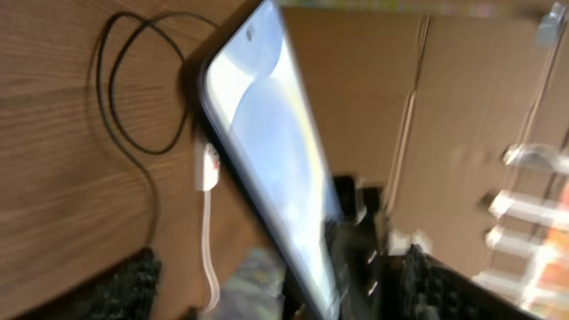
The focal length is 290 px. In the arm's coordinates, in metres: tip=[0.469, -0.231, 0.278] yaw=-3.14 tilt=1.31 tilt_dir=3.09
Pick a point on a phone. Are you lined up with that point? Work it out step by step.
Phone: pixel (242, 84)
Spot straight below the gripper: left of the picture
Error right in the picture ≈ 0.013 m
Error up in the picture ≈ 0.054 m
Picture right, in the arm's axes = (cos(yaw), sin(yaw)) = (cos(-3.14), sin(-3.14)) = (-1.000, -0.002)
Picture up, in the arm's axes = (-sin(yaw), cos(yaw)) = (0.002, -1.000)
Move = error right × picture right + error up × picture up = 0.013 × (-1.000, -0.002) + 0.054 × (0.002, -1.000) = (-0.013, -0.054) m
Goal = tip + move = (0.469, -0.231) + (-0.013, -0.054) = (0.456, -0.285) m
Distance to move = √((-0.013)² + (-0.054)²) = 0.056 m
Lined up (within 0.02 m)? 0.056 ≥ 0.02, so no
